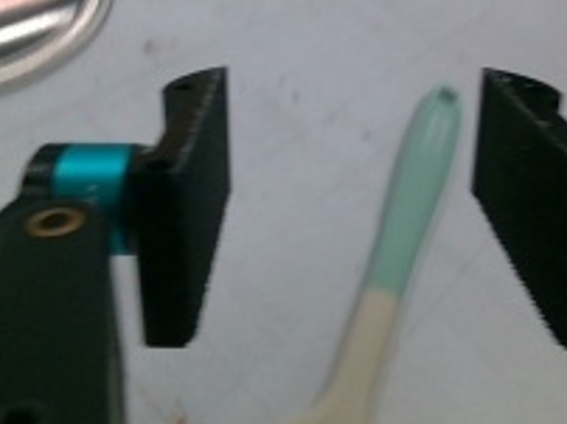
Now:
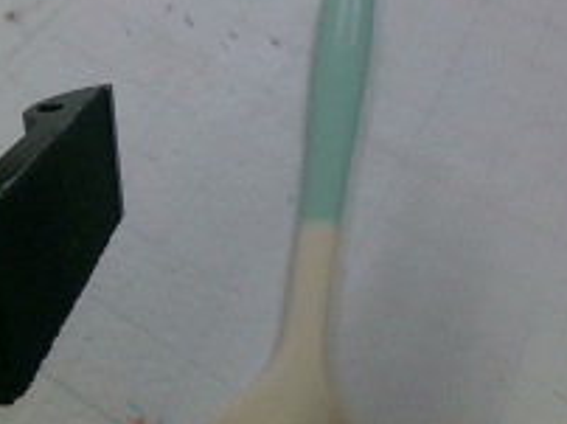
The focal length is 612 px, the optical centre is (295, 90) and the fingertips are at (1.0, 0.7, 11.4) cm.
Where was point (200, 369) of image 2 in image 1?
[247, 391]
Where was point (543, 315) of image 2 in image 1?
out of view
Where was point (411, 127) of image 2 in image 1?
[474, 242]
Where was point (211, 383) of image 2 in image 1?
[255, 407]
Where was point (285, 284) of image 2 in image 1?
[340, 339]
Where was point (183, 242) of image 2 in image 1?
[256, 274]
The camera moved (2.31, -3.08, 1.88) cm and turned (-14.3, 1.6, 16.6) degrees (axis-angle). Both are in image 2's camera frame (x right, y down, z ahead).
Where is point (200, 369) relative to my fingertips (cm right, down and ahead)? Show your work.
In image 1: (247, 391)
Lens distortion: small
Without the rotation = (247, 391) rotated by (14.3, -1.6, -16.6) degrees = (295, 224)
Disparity in y = 224 - 369 = -145 px
Pixels from centre = 224 - 90 = 134 px
Depth = (focal length · move down - pixels from centre · move ahead) / disparity = (612 · (-3.08) - 134 · 1.88) / (-145) = (-1884.96 - 251.92) / (-145) = -2136.88 / (-145) = 14.7 cm
Right of the camera = (x - centre x) · depth / focal length = (200 - 295) · 14.7 / 612 = -2.3 cm
Down from the camera = (y - centre y) · depth / focal length = (369 - 90) · 14.7 / 612 = 6.7 cm
From the fingertips = (right, down, depth) - fingertips = (-2.3, 6.7, 14.7) - (1.0, 0.7, 11.4) = (-3.3, 6.0, 3.3) cm
Would the fingertips close on that exact spot? no
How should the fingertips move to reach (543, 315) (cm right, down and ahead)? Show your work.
In image 1: out of view, so can't triangulate
Depth ≈ 16.2 cm
Right of the camera = (x - centre x) · depth / focal length = (543 - 295) · 16.2 / 612 = 6.6 cm
Down from the camera = (y - centre y) · depth / focal length = (315 - 90) · 16.2 / 612 = 6.0 cm
From the fingertips = (right, down, depth) - fingertips = (6.6, 6.0, 16.2) - (1.0, 0.7, 11.4) = (5.6, 5.3, 4.8) cm
Would the fingertips close on that exact spot? no
